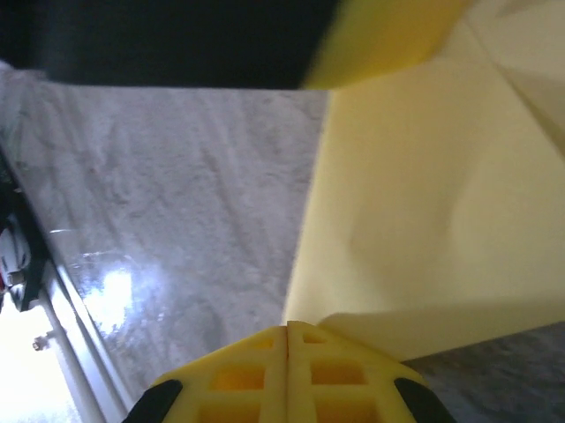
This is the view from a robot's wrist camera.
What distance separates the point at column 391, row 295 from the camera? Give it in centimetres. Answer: 8.3 cm or so.
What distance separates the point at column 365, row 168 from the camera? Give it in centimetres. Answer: 8.6 cm or so.
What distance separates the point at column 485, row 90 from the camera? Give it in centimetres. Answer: 6.9 cm or so.
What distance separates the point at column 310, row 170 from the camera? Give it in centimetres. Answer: 9.7 cm or so.
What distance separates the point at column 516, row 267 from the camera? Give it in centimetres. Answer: 6.7 cm or so.
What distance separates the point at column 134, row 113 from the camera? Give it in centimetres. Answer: 15.2 cm or so.
